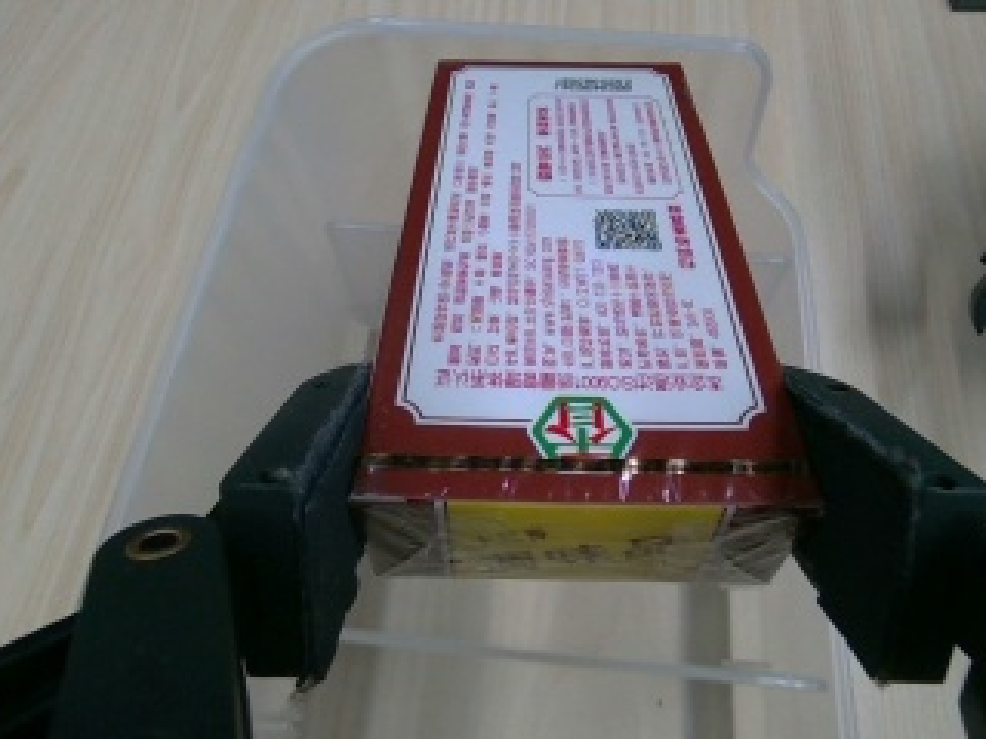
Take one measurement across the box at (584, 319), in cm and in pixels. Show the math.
True size ≈ 5.1 cm
Endpoints: (387, 315), (763, 323)
Size in the image = √((763 - 387)² + (323 - 315)²) = 376 px
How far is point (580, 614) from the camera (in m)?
0.197
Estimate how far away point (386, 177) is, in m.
0.206
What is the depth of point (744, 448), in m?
0.079
